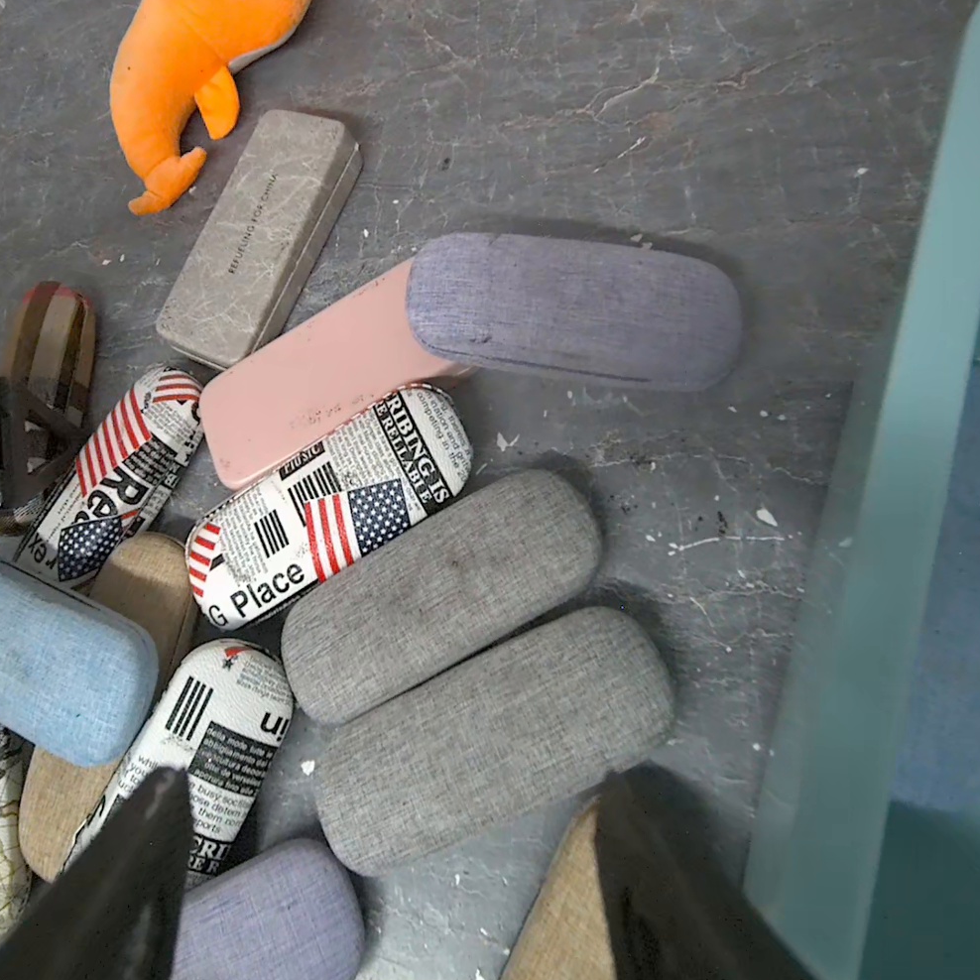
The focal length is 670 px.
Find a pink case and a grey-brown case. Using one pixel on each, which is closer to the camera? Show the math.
Pink case: at (300, 388), depth ≈ 36.7 cm
Grey-brown case: at (253, 256), depth ≈ 40.8 cm
Compare the depths: 36.7 < 40.8
Closer to the camera: pink case
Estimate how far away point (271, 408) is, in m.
0.369
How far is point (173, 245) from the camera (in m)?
0.477
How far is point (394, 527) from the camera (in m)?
0.324
